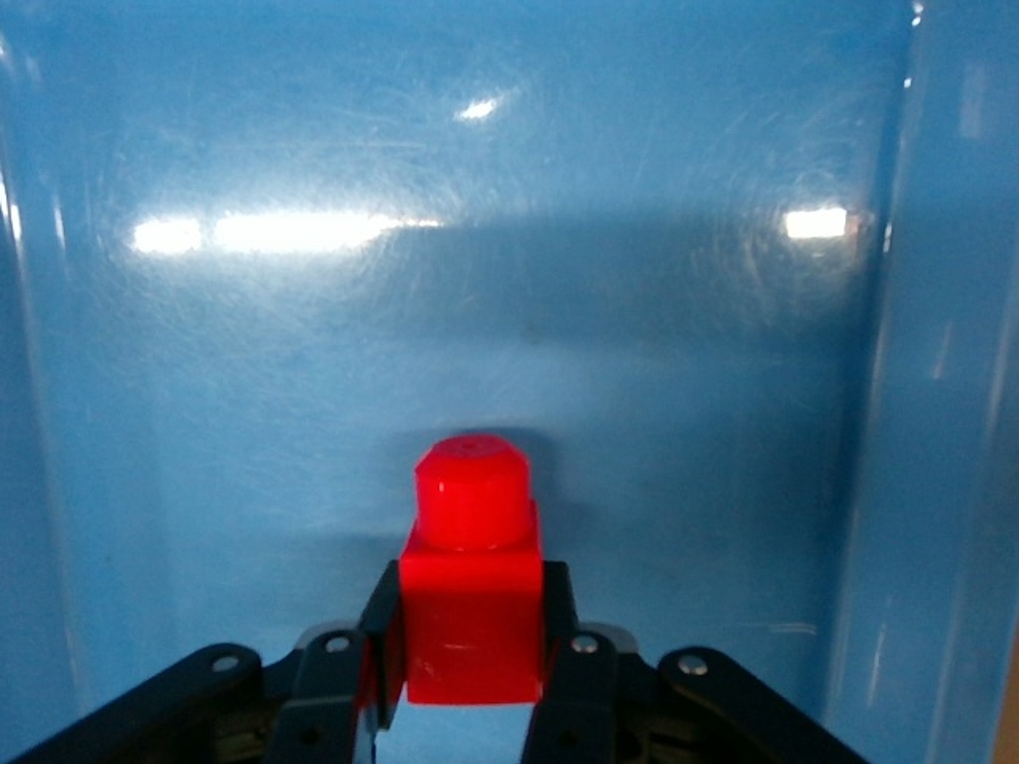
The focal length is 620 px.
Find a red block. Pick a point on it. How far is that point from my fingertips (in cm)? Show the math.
Where the fingertips would meet: at (475, 622), depth ≈ 16.4 cm
Red block: at (472, 556), depth ≈ 13.1 cm
Forward = object depth − fingertip depth = 13.1 − 16.4 = -3.3 cm
Right of the fingertips ≈ 0.1 cm
Down from the fingertips ≈ -2.7 cm
Straight-line distance = √(forward² + right² + down²) = √((-3.3)² + 0.1² + (-2.7)²) = 4.3 cm
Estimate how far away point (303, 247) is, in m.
0.151
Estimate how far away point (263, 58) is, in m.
0.142
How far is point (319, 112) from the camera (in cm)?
14.4
